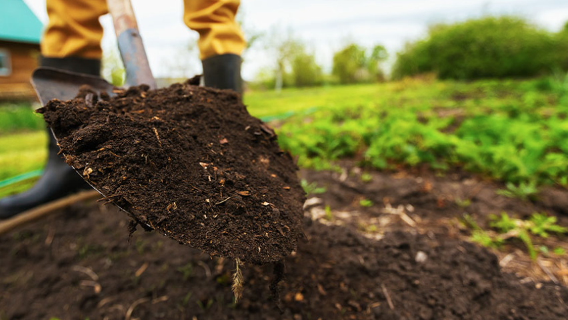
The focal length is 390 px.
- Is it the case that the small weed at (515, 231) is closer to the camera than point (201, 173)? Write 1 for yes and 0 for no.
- 0
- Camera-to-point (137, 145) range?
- 52.6 cm
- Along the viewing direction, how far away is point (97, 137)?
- 52.8 cm
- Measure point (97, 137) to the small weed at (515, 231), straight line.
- 82.7 cm
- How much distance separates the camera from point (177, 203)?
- 50.3 cm
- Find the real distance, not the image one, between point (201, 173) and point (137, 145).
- 9.4 cm
